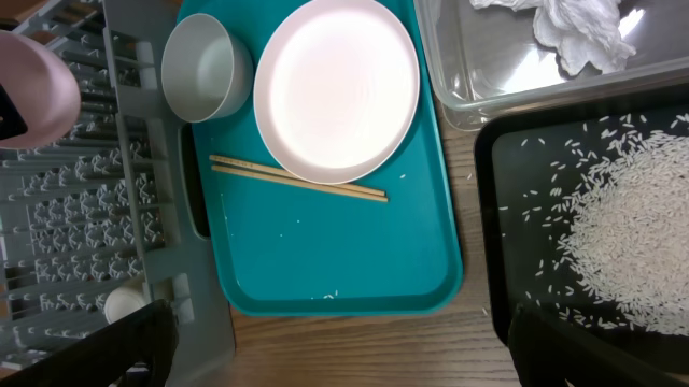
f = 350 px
- What left-right shift would put the TCP in line with the pink bowl seen at [37, 79]?
- 268 mm left
